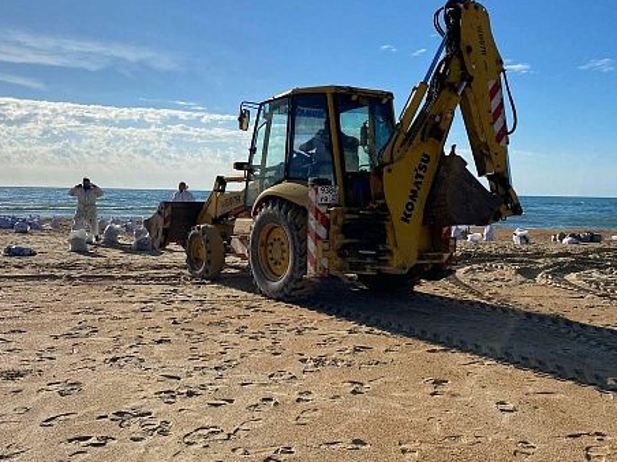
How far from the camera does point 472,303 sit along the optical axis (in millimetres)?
8674

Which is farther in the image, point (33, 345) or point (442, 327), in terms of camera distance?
point (442, 327)

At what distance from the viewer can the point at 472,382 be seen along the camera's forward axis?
4998mm

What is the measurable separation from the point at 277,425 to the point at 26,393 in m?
1.67

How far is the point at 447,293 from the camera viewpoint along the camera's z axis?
9541 millimetres

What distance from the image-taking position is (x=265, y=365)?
5.27 meters

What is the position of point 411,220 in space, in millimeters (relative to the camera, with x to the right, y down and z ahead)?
(1109, -118, 7566)

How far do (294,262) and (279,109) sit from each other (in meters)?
2.16

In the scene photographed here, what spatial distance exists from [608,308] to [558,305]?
549 millimetres

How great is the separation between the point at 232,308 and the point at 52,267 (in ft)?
15.3

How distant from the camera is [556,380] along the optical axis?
511 centimetres

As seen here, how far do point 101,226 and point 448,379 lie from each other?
17.7 m

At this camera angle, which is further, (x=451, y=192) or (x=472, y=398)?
(x=451, y=192)

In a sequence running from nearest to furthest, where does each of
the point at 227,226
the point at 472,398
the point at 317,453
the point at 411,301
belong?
the point at 317,453, the point at 472,398, the point at 411,301, the point at 227,226

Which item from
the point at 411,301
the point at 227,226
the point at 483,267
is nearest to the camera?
the point at 411,301

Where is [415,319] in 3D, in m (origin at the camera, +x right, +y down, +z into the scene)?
(1.14, 0.94, 7.47)

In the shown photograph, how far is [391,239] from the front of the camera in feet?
24.7

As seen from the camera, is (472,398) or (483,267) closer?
(472,398)

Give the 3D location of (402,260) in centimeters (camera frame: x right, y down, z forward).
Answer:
(100, 32, 751)

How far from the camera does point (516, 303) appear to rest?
889cm

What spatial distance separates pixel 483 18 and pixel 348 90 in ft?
5.68

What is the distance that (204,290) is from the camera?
908 cm

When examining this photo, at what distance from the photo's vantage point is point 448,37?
288 inches
